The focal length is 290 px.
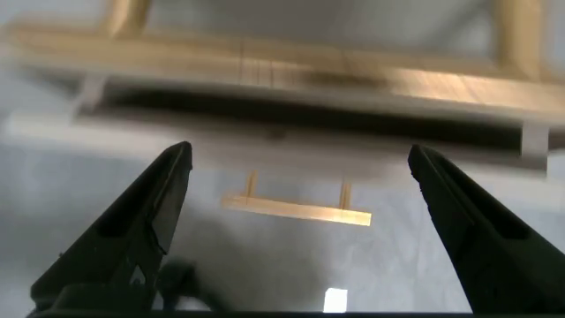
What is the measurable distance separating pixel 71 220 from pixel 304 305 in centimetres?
63.4

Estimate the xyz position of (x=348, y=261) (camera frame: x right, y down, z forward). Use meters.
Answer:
(0.160, 0.243, 0.671)

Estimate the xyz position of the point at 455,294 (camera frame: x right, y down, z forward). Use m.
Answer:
(0.406, 0.315, 0.650)

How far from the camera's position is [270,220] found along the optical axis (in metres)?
0.69

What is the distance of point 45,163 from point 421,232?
0.99m

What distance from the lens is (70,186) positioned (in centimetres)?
74.9

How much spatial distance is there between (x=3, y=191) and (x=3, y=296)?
272mm

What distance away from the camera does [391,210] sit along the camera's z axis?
673 mm

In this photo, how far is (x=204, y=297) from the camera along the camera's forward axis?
69.3 centimetres

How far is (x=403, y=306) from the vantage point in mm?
657

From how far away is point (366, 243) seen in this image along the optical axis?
0.67 metres

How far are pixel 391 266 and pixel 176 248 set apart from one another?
524 millimetres

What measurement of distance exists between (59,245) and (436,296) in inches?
37.30

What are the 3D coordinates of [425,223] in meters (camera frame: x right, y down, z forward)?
(0.342, 0.153, 0.669)

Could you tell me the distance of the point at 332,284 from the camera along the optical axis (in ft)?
2.19

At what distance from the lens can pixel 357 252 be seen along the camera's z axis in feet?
2.20

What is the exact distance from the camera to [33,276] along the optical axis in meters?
0.73

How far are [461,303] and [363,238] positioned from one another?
270 millimetres
